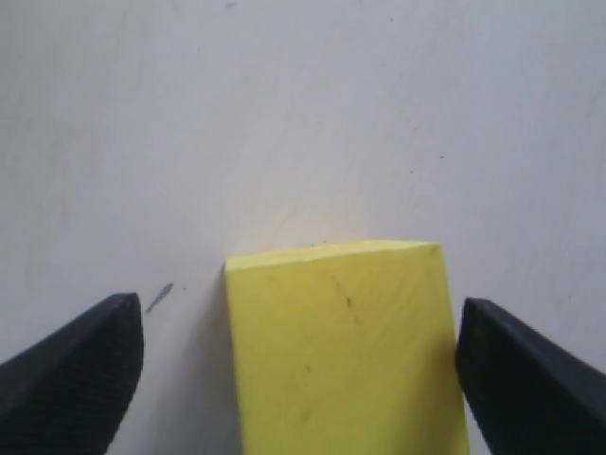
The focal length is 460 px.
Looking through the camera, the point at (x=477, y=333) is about 10.8 centimeters away.
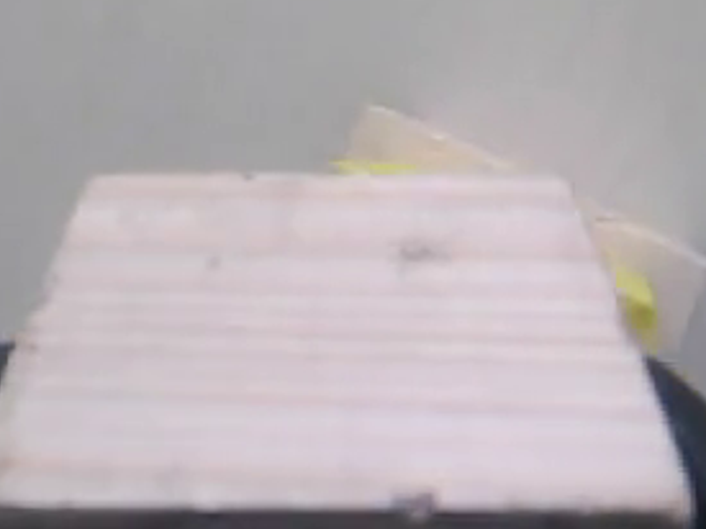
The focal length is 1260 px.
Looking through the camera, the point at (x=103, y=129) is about 36.9 centimeters away.
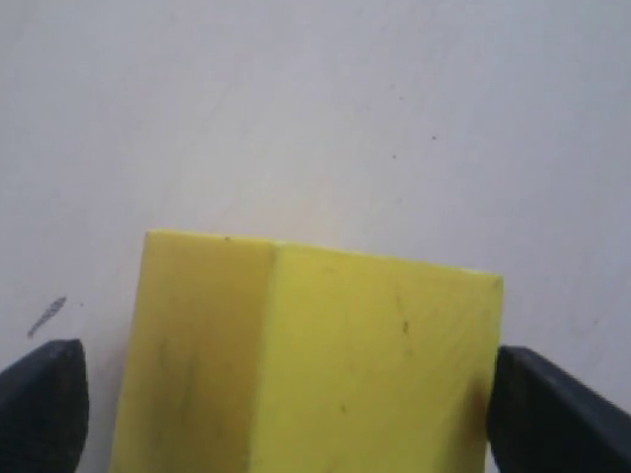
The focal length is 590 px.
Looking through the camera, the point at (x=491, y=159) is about 19.2 centimeters away.
